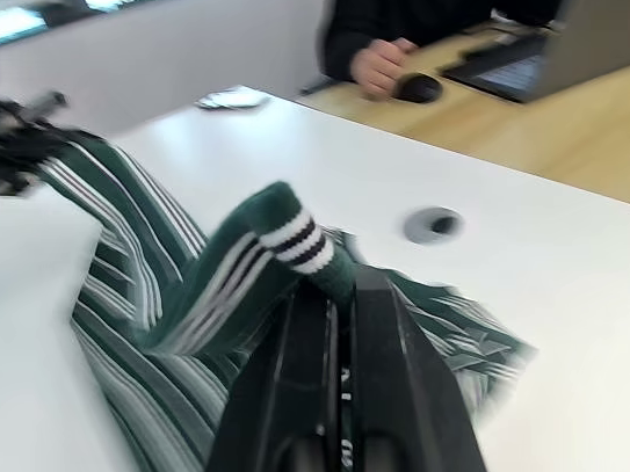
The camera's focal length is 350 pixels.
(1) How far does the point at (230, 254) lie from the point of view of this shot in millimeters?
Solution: ~75 mm
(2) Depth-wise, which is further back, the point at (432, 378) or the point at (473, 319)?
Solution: the point at (473, 319)
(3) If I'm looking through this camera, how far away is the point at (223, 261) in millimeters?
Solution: ~77 mm
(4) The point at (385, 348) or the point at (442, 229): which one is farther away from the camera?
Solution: the point at (442, 229)
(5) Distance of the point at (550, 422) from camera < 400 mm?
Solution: yes
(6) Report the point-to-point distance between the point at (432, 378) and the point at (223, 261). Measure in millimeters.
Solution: ~48 mm
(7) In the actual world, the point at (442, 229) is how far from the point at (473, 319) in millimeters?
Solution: ~114 mm
